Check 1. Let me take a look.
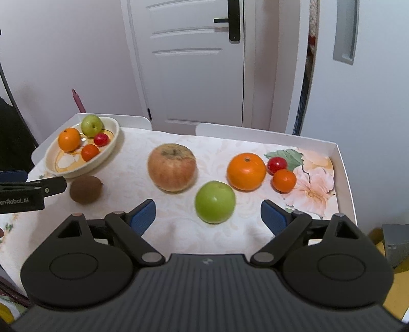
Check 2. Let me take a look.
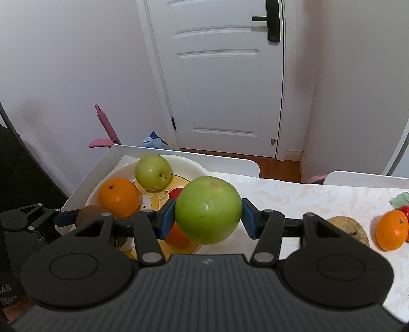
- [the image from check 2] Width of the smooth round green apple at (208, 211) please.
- Approximately 44 mm.
